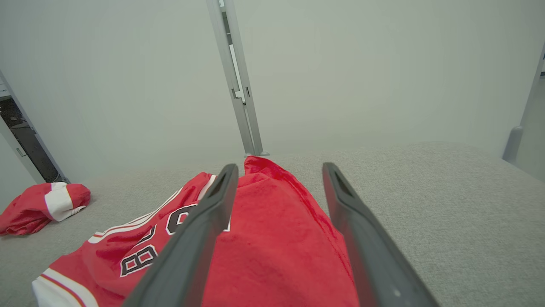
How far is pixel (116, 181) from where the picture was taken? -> Around 54.0cm.
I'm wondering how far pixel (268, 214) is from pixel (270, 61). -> Around 59.3cm, point to point.
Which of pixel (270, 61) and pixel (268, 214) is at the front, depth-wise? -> Pixel (268, 214) is in front.
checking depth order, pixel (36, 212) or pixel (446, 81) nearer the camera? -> Pretty sure it's pixel (36, 212).
